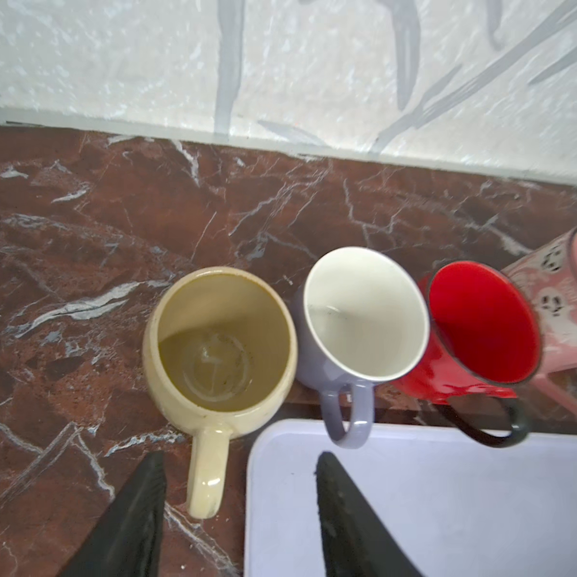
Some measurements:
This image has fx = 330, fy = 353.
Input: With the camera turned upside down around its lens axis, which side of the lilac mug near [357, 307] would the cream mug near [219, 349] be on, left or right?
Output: right
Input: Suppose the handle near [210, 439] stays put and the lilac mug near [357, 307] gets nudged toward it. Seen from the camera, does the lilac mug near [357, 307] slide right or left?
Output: left
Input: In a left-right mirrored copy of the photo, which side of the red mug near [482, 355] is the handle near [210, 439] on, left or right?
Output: right
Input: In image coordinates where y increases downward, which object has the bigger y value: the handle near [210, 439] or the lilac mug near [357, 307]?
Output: the handle
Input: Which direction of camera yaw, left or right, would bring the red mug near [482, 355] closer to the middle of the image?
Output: right
